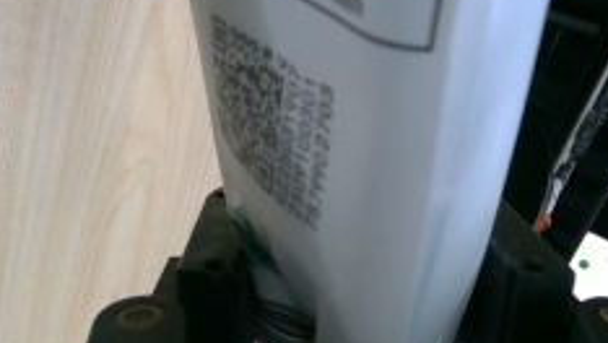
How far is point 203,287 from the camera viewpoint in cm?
8.0

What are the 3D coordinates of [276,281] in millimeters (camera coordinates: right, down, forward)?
(-4, 17, 84)

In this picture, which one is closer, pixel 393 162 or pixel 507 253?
pixel 393 162

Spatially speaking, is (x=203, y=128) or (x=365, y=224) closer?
(x=365, y=224)

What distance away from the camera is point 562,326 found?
3.02 inches

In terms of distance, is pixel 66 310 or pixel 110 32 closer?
pixel 110 32

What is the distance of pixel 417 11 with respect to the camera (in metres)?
0.049

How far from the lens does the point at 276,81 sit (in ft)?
0.214

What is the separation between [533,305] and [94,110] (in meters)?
0.203

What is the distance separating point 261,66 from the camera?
0.066 meters

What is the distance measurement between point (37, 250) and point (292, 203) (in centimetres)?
20.6

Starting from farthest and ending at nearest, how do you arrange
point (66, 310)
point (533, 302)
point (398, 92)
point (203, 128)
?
point (203, 128), point (66, 310), point (533, 302), point (398, 92)

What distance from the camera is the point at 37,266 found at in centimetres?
24.6

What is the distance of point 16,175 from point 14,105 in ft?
0.098

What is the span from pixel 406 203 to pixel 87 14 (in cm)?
18.9

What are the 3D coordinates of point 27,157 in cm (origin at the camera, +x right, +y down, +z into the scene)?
(-10.7, -0.5, 21.7)

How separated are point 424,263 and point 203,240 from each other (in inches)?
1.55

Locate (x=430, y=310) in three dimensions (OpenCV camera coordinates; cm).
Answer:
(1.6, 1.8, 7.1)

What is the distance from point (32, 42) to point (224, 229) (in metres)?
0.145

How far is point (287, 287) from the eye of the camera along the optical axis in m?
0.083

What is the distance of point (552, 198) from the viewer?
1229mm

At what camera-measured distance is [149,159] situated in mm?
278

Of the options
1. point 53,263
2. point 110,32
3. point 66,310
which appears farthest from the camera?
point 66,310
